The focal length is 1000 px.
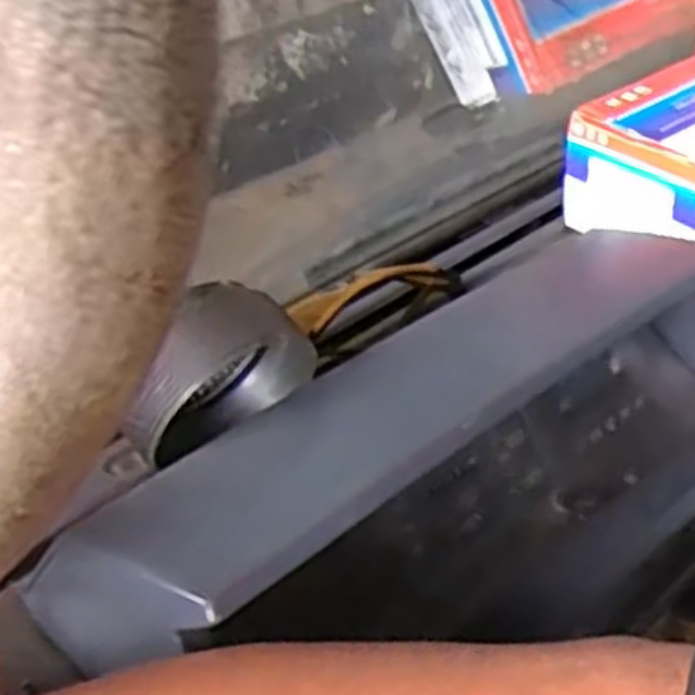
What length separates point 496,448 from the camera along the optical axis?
1.864 ft

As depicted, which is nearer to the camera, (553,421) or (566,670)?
(566,670)

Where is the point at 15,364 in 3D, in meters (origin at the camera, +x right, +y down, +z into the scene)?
(-0.027, 0.001, 0.089)

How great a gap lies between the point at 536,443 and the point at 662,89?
306mm

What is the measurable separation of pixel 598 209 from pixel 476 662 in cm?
41.6

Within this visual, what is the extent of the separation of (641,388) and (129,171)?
0.587m

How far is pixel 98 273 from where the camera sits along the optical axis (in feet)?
0.274

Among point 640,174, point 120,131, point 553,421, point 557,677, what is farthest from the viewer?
point 640,174

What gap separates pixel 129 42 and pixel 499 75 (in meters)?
0.692

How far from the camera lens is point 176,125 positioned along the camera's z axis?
0.263 ft

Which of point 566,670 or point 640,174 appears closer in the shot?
point 566,670

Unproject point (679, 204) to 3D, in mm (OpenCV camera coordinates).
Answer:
(218, -94, 630)

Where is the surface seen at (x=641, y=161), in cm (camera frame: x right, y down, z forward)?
(19.7, -12.5, 64.6)

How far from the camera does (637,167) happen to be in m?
0.653

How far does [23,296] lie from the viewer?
0.085 meters

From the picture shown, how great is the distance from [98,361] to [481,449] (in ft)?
1.597

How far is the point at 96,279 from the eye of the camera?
8.4cm

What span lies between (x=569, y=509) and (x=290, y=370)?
17.2cm

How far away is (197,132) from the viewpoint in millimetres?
83

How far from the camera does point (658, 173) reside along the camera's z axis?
63.8cm

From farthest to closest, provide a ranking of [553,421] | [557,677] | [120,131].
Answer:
1. [553,421]
2. [557,677]
3. [120,131]

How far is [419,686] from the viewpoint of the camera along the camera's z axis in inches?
13.67

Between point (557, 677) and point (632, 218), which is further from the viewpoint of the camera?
point (632, 218)
